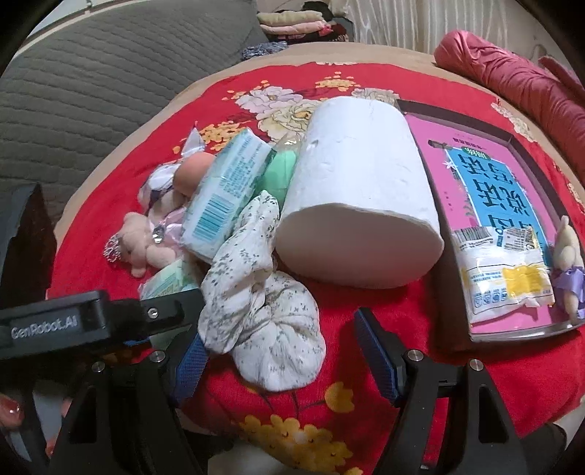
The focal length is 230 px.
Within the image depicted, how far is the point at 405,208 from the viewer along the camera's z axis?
0.085m

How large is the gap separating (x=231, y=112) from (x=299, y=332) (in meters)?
0.402

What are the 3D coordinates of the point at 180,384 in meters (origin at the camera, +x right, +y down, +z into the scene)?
(-0.038, 0.047, 0.063)

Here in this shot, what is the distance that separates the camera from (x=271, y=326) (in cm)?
10.5

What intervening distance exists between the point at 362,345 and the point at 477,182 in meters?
0.215

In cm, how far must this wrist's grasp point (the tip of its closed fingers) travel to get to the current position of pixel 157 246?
12.0

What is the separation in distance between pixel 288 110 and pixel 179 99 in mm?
521

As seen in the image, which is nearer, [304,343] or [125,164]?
[304,343]

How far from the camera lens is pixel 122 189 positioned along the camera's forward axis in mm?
264

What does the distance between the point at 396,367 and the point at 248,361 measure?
69mm

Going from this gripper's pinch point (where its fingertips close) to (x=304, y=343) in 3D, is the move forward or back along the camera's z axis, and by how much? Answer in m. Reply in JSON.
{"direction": "back", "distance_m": 0.026}

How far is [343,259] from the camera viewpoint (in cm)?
11.8

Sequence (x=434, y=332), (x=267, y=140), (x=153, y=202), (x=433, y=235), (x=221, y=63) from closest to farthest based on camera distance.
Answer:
(x=433, y=235)
(x=434, y=332)
(x=153, y=202)
(x=267, y=140)
(x=221, y=63)

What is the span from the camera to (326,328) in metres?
0.127

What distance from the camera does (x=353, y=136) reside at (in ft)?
0.366

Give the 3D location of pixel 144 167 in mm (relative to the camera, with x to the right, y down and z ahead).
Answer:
(-233, -134, 292)

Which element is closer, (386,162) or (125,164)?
(386,162)

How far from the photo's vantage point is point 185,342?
0.082 meters

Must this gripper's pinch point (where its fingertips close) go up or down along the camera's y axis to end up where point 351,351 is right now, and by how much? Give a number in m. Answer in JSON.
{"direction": "down", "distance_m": 0.022}

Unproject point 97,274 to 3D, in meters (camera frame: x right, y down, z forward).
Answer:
(-0.212, 0.027, 0.182)

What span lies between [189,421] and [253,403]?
2.07 inches

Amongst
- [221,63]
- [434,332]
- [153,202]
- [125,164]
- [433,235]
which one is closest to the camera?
[433,235]

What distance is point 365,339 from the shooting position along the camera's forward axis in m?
0.095

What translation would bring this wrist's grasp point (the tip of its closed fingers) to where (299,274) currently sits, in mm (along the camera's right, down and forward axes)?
(6, -21, 16)

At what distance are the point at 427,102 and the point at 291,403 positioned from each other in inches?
19.78

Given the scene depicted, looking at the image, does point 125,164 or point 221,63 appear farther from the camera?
point 221,63

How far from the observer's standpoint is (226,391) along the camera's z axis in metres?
0.113
